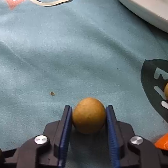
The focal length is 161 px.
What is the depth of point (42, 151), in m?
0.073
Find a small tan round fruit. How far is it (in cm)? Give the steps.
Position in the image: (88, 119)
Opposite edges: (88, 97), (88, 134)
Apparent span = 134 - 97 = 37 px
Actual span ≈ 2.7 cm
Depth = focal length × actual span / apparent span = 161 × 2.7 / 37 = 11.7 cm
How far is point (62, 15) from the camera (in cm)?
20.0
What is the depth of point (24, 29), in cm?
18.0
